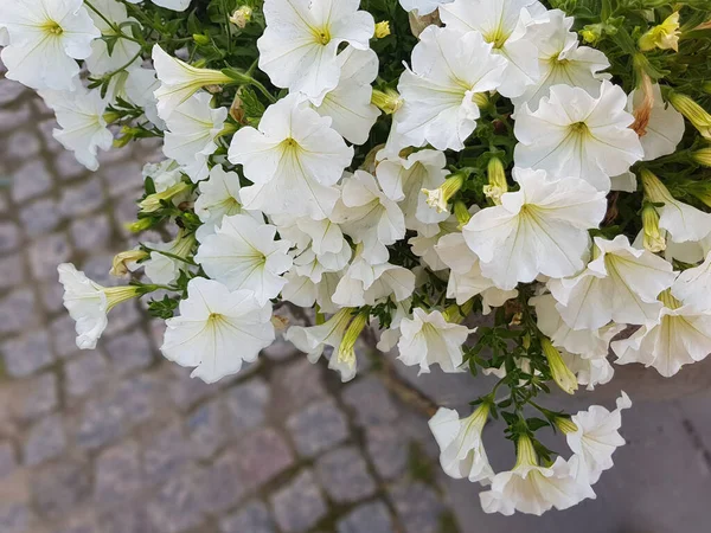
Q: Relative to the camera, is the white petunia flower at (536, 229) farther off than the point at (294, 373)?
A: no
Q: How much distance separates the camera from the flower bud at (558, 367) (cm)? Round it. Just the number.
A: 58
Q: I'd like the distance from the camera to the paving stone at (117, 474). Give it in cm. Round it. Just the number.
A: 121
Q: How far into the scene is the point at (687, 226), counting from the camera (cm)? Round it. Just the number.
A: 52
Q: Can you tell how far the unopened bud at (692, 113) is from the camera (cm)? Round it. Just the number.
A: 50
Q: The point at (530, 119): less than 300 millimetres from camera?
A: no
